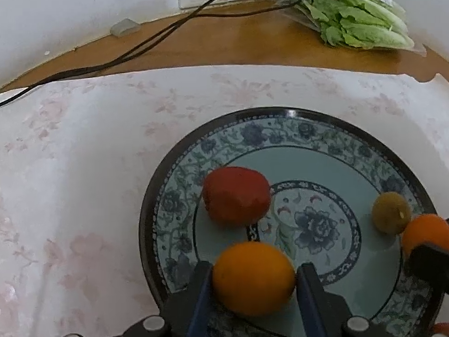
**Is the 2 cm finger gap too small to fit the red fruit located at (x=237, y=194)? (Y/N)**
Y.

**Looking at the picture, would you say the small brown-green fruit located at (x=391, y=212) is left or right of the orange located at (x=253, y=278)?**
Right.

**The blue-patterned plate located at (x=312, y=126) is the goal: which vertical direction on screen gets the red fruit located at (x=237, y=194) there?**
Up.

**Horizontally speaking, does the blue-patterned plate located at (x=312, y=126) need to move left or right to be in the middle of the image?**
Left.

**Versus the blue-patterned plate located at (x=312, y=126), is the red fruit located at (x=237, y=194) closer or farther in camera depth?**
Closer.

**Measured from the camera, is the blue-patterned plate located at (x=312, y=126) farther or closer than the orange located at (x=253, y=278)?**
Farther.

